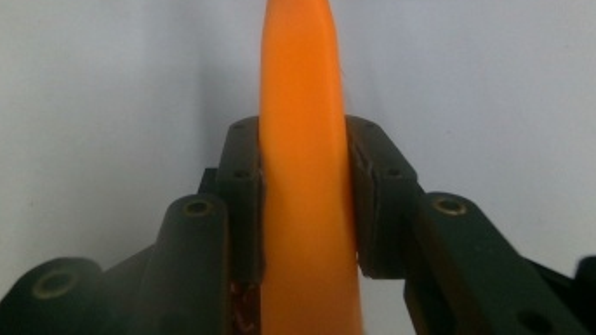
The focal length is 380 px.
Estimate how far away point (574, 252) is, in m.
0.159
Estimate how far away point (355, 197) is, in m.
0.083
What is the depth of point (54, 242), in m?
0.135
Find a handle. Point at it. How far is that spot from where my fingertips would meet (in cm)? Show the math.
Where the fingertips would meet: at (298, 154), depth ≈ 11.2 cm
Handle: at (301, 179), depth ≈ 8.2 cm
Ahead = object depth - fingertip depth = 8.2 - 11.2 = -3.0 cm
Right of the fingertips ≈ -0.2 cm
Down from the fingertips ≈ 0.3 cm
Straight-line distance = √(ahead² + right² + down²) = √((-3.0)² + (-0.2)² + 0.3²) = 3.0 cm
